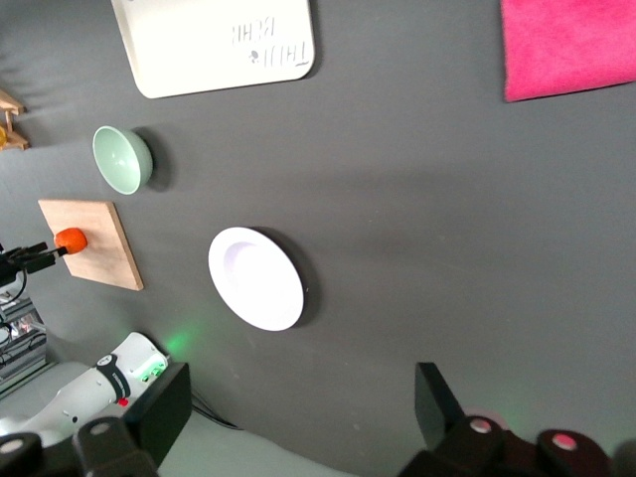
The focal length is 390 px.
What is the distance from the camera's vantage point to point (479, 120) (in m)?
0.46

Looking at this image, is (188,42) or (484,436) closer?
(484,436)

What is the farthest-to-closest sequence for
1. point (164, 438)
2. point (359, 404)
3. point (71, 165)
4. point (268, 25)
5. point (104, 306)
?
1. point (104, 306)
2. point (71, 165)
3. point (359, 404)
4. point (268, 25)
5. point (164, 438)

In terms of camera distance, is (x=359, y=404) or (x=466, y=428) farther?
(x=359, y=404)

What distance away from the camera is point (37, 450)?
9.8cm

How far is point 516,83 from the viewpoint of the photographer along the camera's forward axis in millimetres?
411

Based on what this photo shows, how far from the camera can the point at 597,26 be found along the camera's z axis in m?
0.36

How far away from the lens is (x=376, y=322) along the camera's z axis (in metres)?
0.66

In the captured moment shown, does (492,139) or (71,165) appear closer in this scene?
(492,139)

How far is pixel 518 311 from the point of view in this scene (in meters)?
0.53

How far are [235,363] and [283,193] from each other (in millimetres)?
501

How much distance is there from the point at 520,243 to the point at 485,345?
0.574 feet

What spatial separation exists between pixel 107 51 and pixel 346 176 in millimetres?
529

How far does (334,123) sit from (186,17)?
0.978ft

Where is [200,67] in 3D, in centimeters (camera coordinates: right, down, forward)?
(-19.8, -28.1, 62.3)

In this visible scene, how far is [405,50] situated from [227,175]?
37.6 centimetres

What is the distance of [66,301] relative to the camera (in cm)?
131.0

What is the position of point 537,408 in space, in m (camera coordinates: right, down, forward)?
(0.326, 0.256, 0.576)

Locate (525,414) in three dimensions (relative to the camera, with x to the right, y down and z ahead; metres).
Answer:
(0.315, 0.271, 0.589)

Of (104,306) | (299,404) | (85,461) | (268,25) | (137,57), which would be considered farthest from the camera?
(104,306)

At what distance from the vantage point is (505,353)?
566mm

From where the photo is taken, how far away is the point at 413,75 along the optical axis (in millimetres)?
473

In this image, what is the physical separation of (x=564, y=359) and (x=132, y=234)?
0.91 m
